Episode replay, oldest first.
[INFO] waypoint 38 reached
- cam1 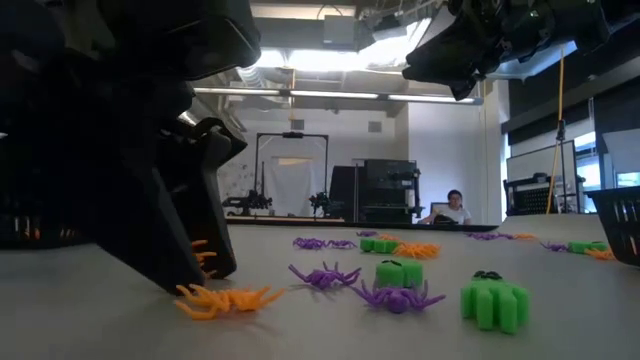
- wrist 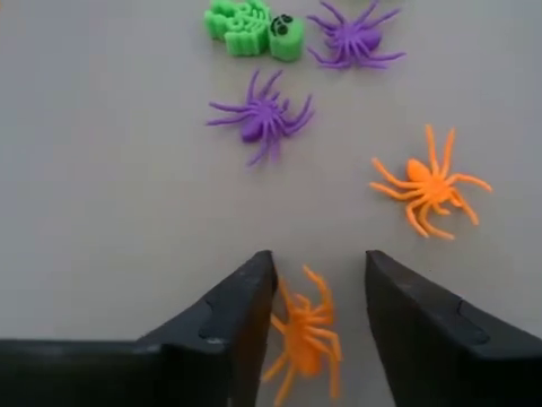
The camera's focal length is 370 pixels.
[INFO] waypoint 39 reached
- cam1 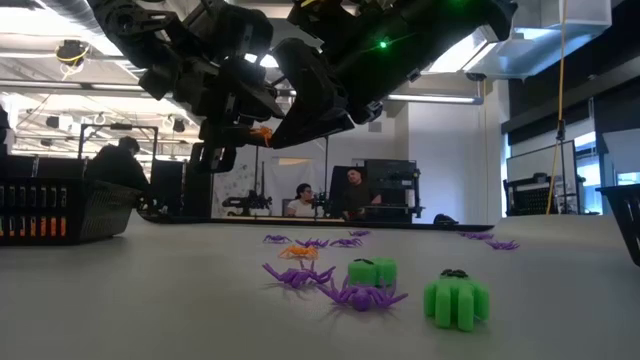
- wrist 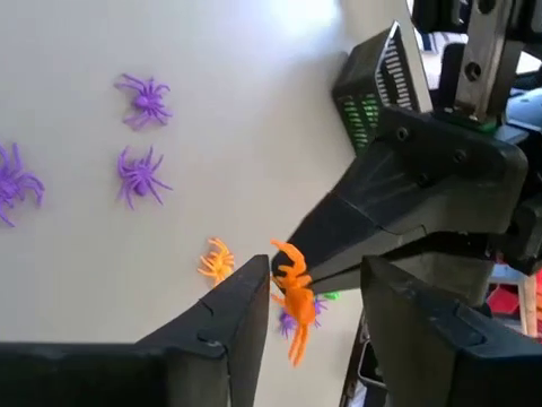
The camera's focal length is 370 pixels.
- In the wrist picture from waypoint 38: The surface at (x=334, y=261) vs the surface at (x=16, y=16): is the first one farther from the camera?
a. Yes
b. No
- b.
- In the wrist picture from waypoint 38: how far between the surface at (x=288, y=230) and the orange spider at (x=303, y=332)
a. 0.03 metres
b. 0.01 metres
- a.
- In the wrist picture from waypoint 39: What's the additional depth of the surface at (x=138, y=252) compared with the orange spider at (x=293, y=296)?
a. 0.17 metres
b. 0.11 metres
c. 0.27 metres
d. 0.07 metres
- d.
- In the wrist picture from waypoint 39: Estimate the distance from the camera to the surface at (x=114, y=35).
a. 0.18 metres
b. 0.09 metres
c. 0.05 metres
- a.
